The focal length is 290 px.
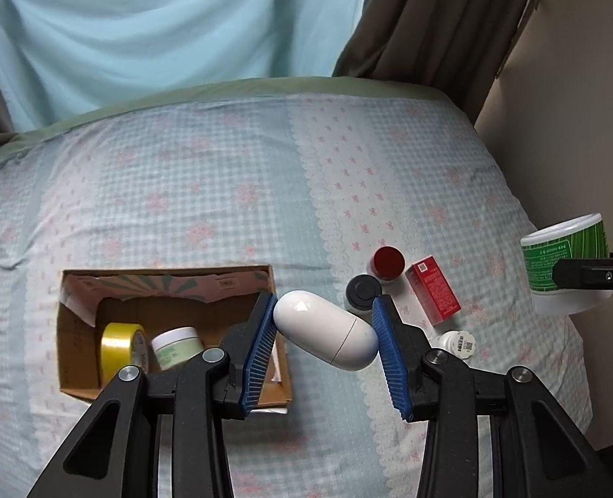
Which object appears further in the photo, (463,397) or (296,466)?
(296,466)

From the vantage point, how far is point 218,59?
2.357 feet

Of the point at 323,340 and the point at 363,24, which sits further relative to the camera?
the point at 363,24

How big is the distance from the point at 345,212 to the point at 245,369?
0.44 meters

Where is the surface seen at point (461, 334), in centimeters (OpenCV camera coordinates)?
(19.9, 11.5, 33.2)

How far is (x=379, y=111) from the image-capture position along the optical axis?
24.35 inches

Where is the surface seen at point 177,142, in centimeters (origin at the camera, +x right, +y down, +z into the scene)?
(-26.3, -20.8, 52.1)

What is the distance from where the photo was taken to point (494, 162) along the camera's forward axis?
2.049ft

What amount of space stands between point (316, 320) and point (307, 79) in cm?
70.3

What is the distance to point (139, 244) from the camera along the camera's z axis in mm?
437

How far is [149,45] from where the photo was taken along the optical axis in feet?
1.98

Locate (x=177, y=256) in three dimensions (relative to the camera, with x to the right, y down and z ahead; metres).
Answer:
(-0.207, 0.014, 0.437)

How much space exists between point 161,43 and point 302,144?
56.6 cm

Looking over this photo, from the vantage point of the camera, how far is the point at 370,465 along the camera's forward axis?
33.1 cm

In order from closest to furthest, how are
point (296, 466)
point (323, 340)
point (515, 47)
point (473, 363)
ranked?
point (323, 340) → point (296, 466) → point (473, 363) → point (515, 47)

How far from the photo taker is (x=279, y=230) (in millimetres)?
474

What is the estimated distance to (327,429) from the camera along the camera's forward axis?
1.165 ft

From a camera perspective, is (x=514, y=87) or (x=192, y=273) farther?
(x=514, y=87)

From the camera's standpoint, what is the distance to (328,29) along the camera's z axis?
69.2 cm

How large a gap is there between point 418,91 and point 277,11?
0.46 meters

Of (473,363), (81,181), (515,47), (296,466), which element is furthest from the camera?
(515,47)

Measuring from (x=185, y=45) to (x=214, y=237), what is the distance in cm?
62.8

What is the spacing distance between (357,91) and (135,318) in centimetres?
68.0
